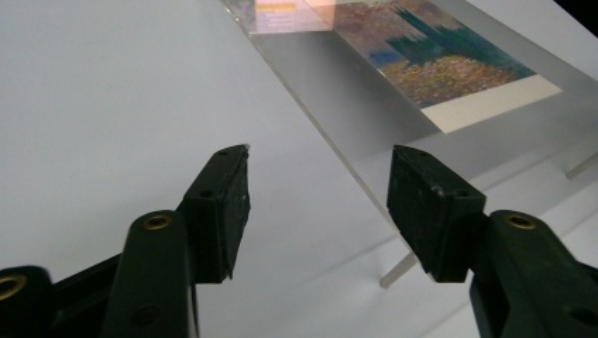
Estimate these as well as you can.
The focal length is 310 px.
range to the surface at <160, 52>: 23.3 centimeters
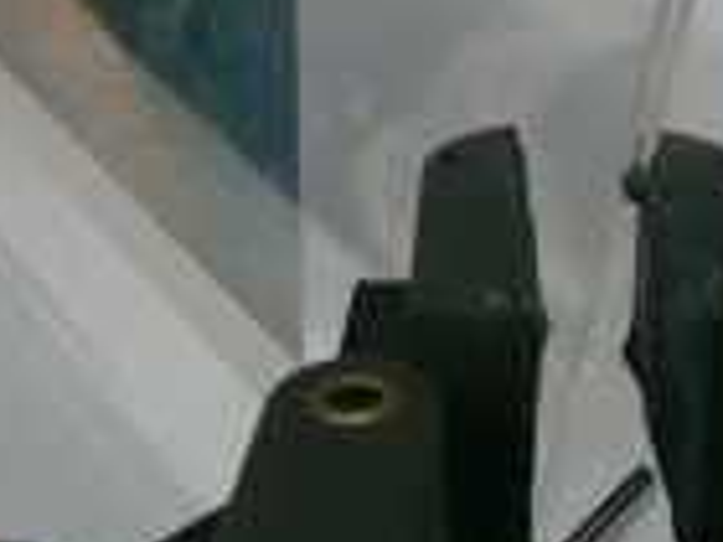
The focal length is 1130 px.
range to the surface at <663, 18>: 8.7 centimeters
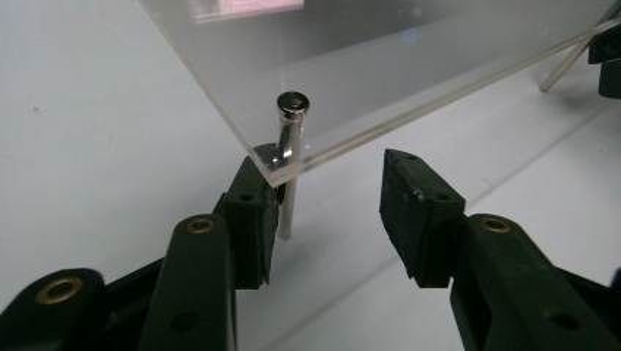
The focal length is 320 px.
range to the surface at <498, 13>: 25.8 centimeters
